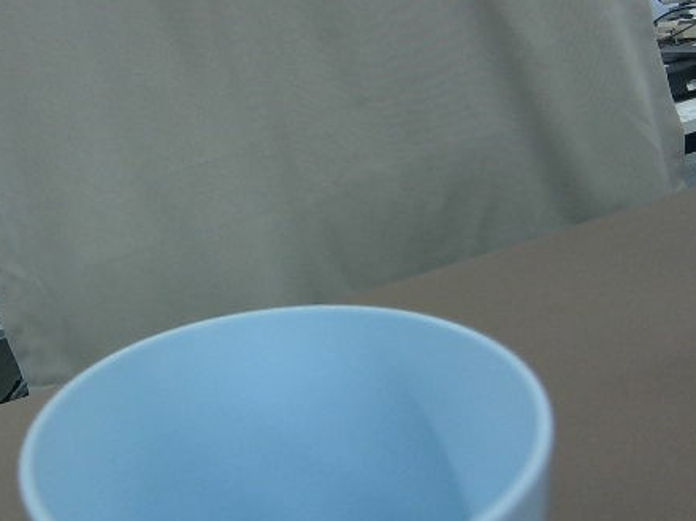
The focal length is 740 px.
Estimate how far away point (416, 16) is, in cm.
103.9
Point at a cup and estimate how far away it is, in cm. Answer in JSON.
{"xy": [306, 455], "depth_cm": 17.9}
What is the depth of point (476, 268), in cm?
49.6
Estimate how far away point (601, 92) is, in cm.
102.8
